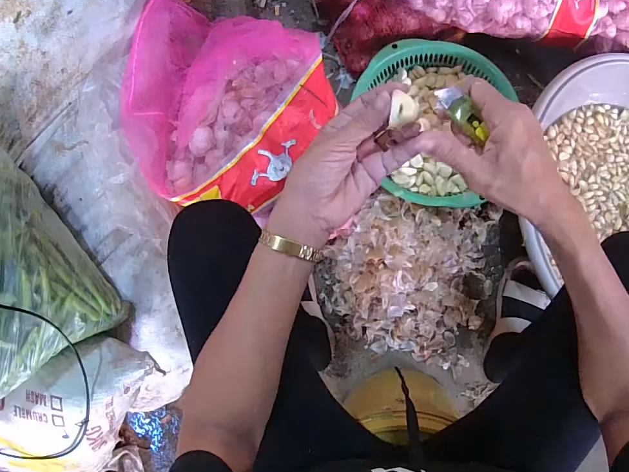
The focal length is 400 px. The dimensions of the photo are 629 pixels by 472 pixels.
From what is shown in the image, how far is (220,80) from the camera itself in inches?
22.09

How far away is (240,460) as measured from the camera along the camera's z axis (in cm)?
30.2

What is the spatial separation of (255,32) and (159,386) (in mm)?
612

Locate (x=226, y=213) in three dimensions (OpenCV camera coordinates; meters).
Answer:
(-0.094, -0.025, 0.417)

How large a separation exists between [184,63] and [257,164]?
200 mm

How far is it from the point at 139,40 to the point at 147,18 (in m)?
0.039

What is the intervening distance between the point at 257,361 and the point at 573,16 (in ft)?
2.482

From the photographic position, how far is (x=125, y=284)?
54.2cm

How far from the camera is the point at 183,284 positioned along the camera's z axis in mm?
393

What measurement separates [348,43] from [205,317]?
24.36 inches

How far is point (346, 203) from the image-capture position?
1.092ft

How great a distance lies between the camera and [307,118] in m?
0.518

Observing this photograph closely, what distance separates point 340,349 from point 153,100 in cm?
58.4

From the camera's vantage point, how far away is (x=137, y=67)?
1.610 feet

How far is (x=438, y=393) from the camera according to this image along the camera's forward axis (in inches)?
27.71

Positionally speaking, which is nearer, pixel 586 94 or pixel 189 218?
pixel 189 218

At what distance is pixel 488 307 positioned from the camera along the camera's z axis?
2.423 feet

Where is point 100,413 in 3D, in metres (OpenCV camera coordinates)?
(-0.304, 0.227, 0.448)

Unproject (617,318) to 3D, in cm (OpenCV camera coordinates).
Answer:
(24.1, 6.3, 24.8)
